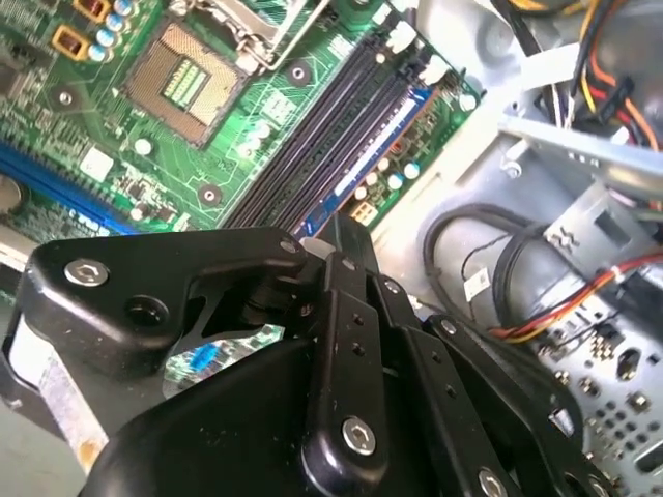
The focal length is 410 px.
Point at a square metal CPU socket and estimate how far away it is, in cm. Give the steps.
Pixel: (180, 82)
Endpoints: (159, 118), (209, 47)
Size in the image = sqrt((209 - 159)^2 + (118 - 47)^2) = 87 px
True size ≈ 4.0 cm
Depth = focal length * true size / size in the image = 410 * 4.0 / 87 = 18.9 cm
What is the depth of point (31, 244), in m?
0.208
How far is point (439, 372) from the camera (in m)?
0.087
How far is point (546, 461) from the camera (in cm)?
7.9
